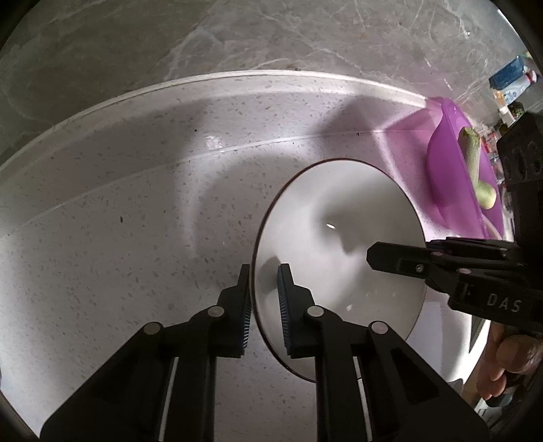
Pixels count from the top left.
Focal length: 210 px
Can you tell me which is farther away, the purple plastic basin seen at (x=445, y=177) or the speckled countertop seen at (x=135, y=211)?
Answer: Between the speckled countertop seen at (x=135, y=211) and the purple plastic basin seen at (x=445, y=177), the one that lies farther from the camera is the purple plastic basin.
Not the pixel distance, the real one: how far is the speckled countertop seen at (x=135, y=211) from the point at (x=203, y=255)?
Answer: Between the speckled countertop seen at (x=135, y=211) and the point at (x=203, y=255), the distance is 68 millimeters.
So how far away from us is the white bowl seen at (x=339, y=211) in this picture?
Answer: Relative to the camera, the white bowl seen at (x=339, y=211) sits at a depth of 157 millimeters.
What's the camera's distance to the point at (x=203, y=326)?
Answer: The distance between the lens and the point at (x=203, y=326) is 64 millimeters.
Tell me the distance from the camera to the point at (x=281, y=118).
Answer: Looking through the camera, the point at (x=281, y=118) is about 151 millimeters away.
